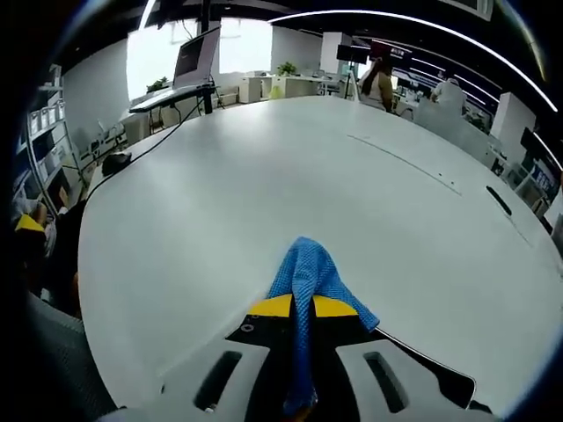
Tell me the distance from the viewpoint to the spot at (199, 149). The spot at (199, 149) sits about 12.5in away.
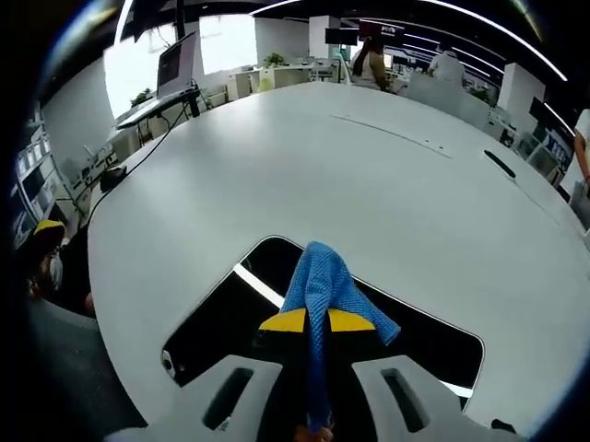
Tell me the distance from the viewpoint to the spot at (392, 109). The spot at (392, 109) sits about 20.1in away.
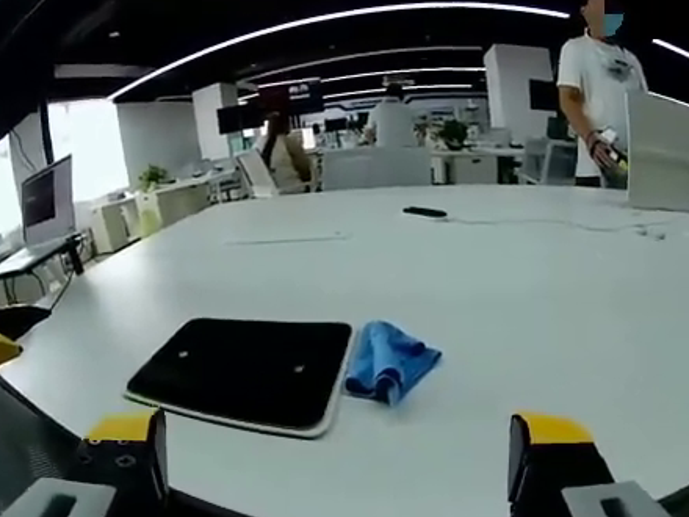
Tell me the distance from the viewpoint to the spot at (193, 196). The spot at (193, 196) sits about 169.5in away.
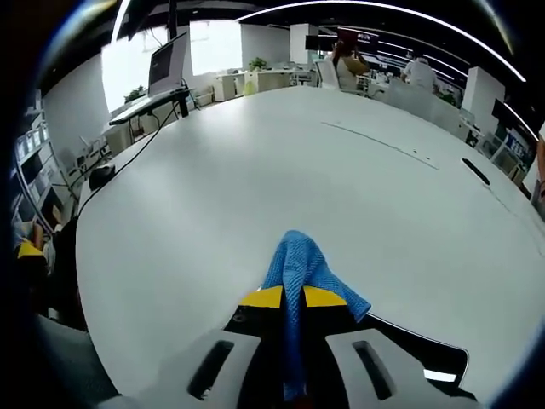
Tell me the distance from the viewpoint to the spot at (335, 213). The spot at (335, 213) sits about 7.5in away.
